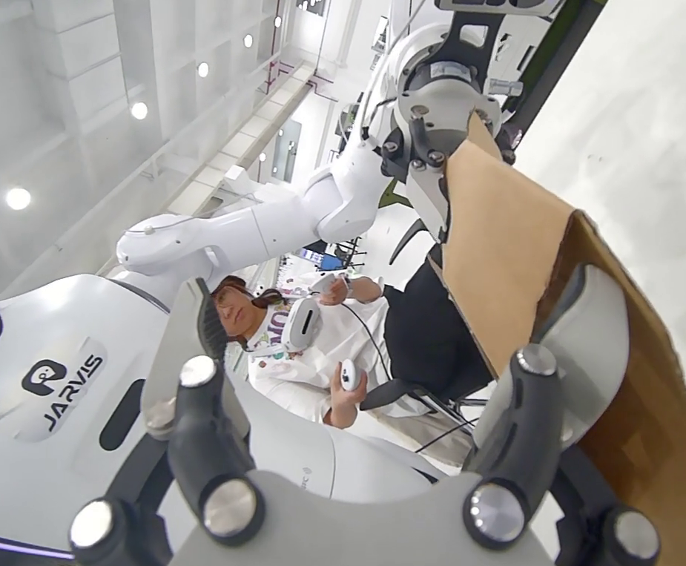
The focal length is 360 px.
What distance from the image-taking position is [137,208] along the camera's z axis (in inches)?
206.71

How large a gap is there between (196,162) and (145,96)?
1.250m

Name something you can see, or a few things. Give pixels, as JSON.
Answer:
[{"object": "carton panel", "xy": [509, 239]}]

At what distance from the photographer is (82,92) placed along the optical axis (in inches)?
161.31

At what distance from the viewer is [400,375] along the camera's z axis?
0.819 m

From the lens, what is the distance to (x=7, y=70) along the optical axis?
339.3 centimetres

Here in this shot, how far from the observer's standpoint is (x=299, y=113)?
634.2 cm

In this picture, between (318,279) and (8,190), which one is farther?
(8,190)

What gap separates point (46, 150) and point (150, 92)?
1555 mm

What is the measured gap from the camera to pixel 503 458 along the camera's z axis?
0.065 meters

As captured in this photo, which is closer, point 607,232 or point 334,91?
point 607,232

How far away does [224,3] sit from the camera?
5.110 m

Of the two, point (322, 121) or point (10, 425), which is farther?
point (322, 121)

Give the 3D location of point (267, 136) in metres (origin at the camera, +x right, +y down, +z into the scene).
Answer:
(-1.376, -2.631, 6.265)

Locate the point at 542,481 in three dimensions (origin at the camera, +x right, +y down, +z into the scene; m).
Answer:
(0.037, 0.037, 0.063)

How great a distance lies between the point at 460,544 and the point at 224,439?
4.6 centimetres

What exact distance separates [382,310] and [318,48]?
6916mm

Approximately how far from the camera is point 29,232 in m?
4.141
